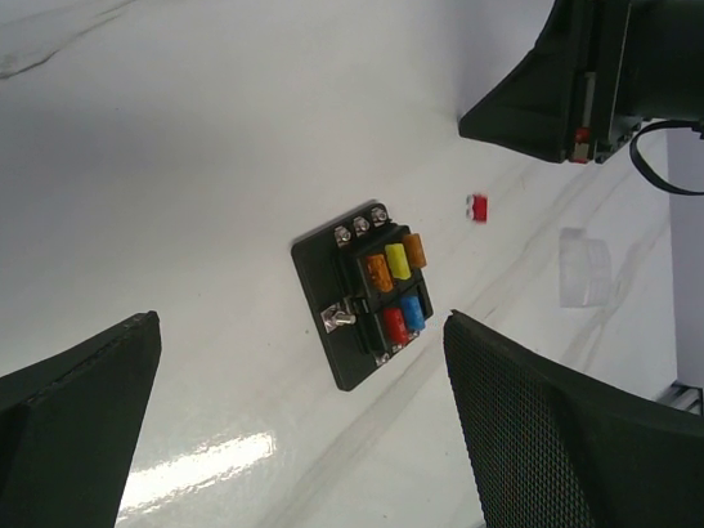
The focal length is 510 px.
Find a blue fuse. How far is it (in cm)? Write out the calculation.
Location: (411, 307)
Opposite edges: (408, 296), (417, 330)
Size in pixels = sqrt((417 - 408)**2 + (330 - 296)**2) = 35 px
Physical size ~ 1.9 cm
Distance from the camera = focal length * physical size / size in pixels = 510 * 1.9 / 35 = 27.7 cm
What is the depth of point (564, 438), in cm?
8.1
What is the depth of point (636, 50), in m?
0.236
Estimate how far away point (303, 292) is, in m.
0.255
